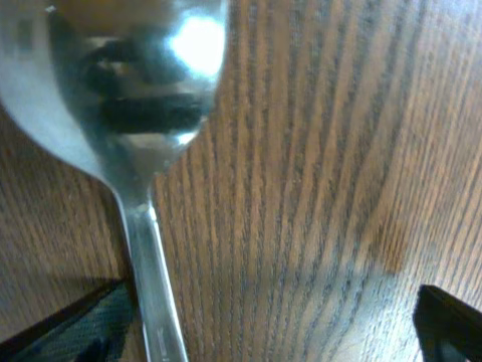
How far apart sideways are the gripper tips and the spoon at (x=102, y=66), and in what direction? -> Left 3 cm
